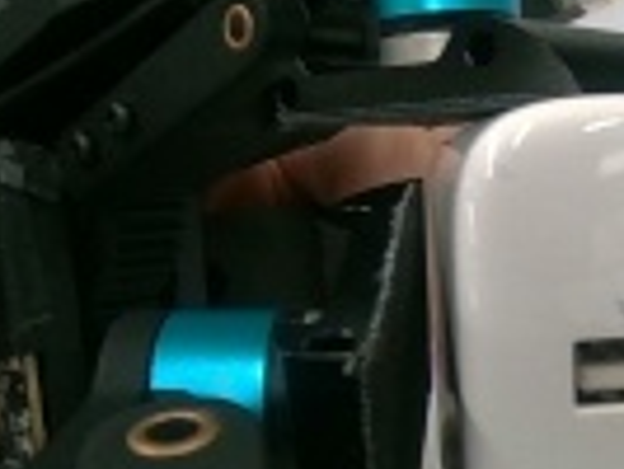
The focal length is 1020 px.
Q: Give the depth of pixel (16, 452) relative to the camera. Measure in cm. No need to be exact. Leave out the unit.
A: 16
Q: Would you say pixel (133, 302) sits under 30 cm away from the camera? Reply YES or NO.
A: YES
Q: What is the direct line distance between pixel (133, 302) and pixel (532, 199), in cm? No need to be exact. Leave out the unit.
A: 9
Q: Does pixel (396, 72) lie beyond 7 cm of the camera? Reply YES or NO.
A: YES
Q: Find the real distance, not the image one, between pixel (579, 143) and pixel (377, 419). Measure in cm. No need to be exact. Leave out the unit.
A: 3
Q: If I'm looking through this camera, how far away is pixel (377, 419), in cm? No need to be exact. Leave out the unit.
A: 8
